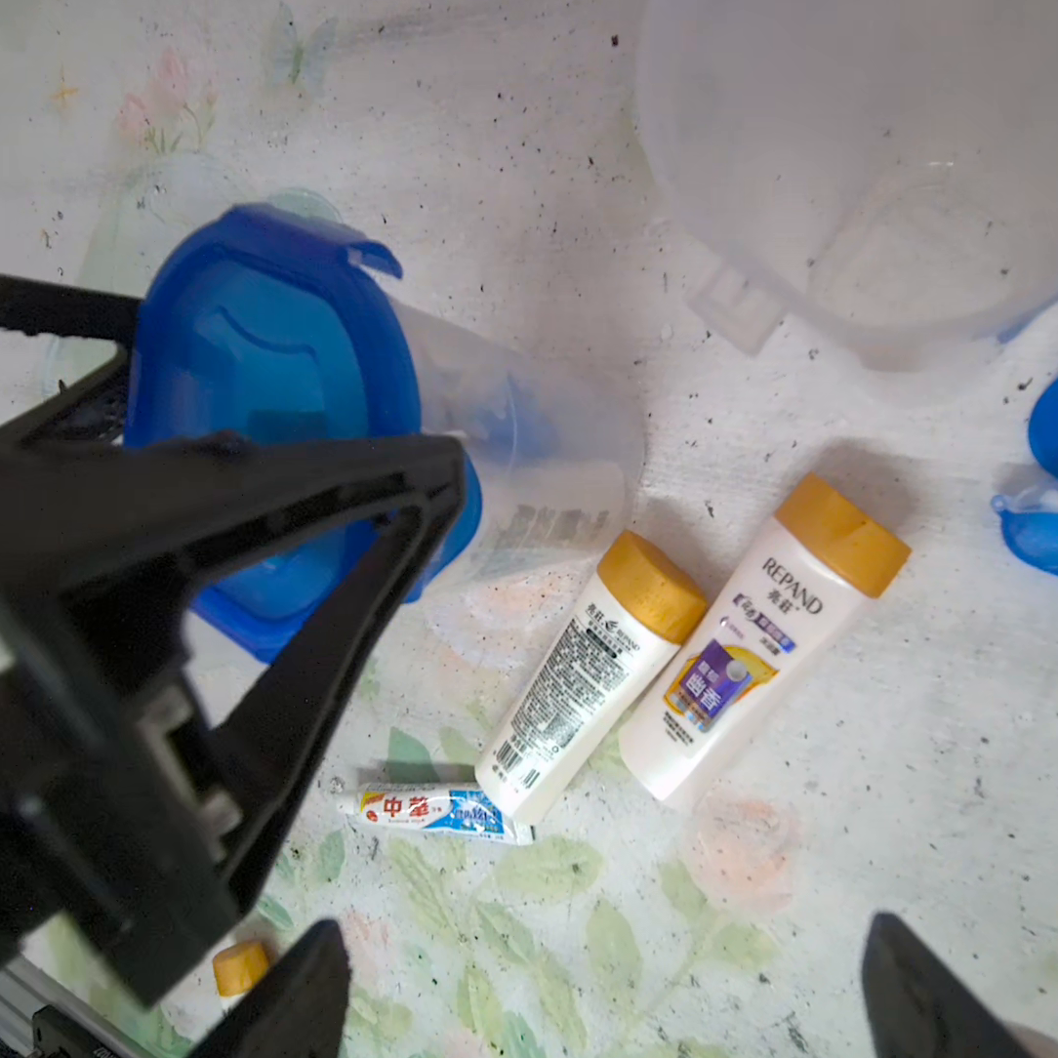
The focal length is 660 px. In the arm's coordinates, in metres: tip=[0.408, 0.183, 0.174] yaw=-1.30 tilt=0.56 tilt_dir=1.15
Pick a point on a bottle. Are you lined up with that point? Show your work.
Bottle: pixel (641, 602)
Going straight down, the gripper lands at: (788, 685)
Gap right in the image ~ -0.054 m
Gap up in the image ~ 0.022 m
Image right, in the arm's axes = (cos(yaw), sin(yaw)) = (cos(-1.30), sin(-1.30)) = (0.267, -0.964)
Image up, in the arm's axes = (-sin(yaw), cos(yaw)) = (0.964, 0.267)
Move = gap right * image right + gap up * image up = -0.054 * (0.267, -0.964) + 0.022 * (0.964, 0.267) = (0.007, 0.058) m
Goal = tip + move = (0.408, 0.183) + (0.007, 0.058) = (0.415, 0.241) m
Length of the move = sqrt(0.007**2 + 0.058**2) = 0.058 m
Lined up (within 0.02 m)? 0.058 >= 0.02, so no
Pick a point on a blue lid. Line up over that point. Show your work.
Blue lid: pixel (270, 338)
Going straight down, the gripper lands at: (788, 685)
Gap right in the image ~ -0.086 m
Gap up in the image ~ 0.090 m
Image right, in the arm's axes = (cos(yaw), sin(yaw)) = (cos(-1.30), sin(-1.30)) = (0.267, -0.964)
Image up, in the arm's axes = (-sin(yaw), cos(yaw)) = (0.964, 0.267)
Move = gap right * image right + gap up * image up = -0.086 * (0.267, -0.964) + 0.090 * (0.964, 0.267) = (0.064, 0.107) m
Goal = tip + move = (0.408, 0.183) + (0.064, 0.107) = (0.472, 0.290) m
Length of the move = sqrt(0.064**2 + 0.107**2) = 0.125 m
Lined up before moving (within 0.02 m)? 0.125 >= 0.02, so no
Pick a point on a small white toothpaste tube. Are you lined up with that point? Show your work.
Small white toothpaste tube: pixel (453, 809)
Going straight down, the gripper lands at: (788, 685)
Gap right in the image ~ -0.153 m
Gap up in the image ~ -0.079 m
Image right, in the arm's axes = (cos(yaw), sin(yaw)) = (cos(-1.30), sin(-1.30)) = (0.267, -0.964)
Image up, in the arm's axes = (-sin(yaw), cos(yaw)) = (0.964, 0.267)
Move = gap right * image right + gap up * image up = -0.153 * (0.267, -0.964) + (-0.079) * (0.964, 0.267) = (-0.117, 0.126) m
Goal = tip + move = (0.408, 0.183) + (-0.117, 0.126) = (0.291, 0.309) m
Length of the move = sqrt((-0.117)**2 + 0.126**2) = 0.172 m
Lined up (within 0.02 m)? 0.172 >= 0.02, so no
